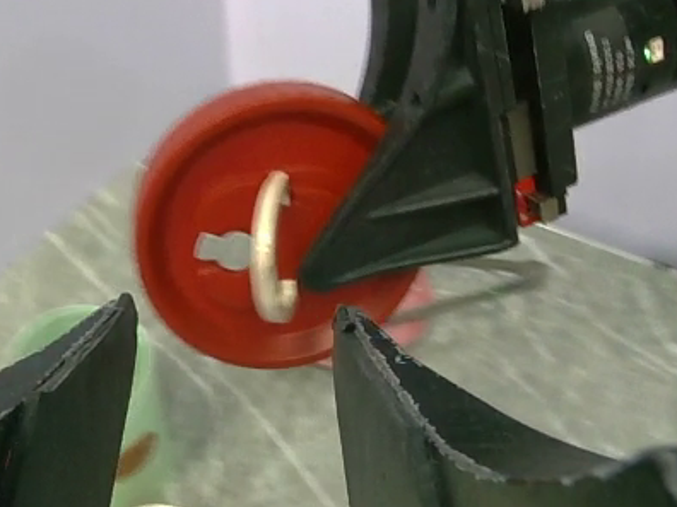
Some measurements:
A string stretched from pixel (417, 470) to the lid at (192, 192) would measure 18.4 centimetres.
The distance from the camera to the lid at (192, 192) is 24.1 centimetres.
From the camera's viewpoint, the closer of pixel (482, 396) and pixel (551, 57) is pixel (551, 57).
Pixel (16, 111) lies at roughly 66.8 centimetres from the camera.
The distance between the lens and pixel (417, 470) is 7.4 centimetres.
Pixel (440, 506) sits 6.6 centimetres from the camera.
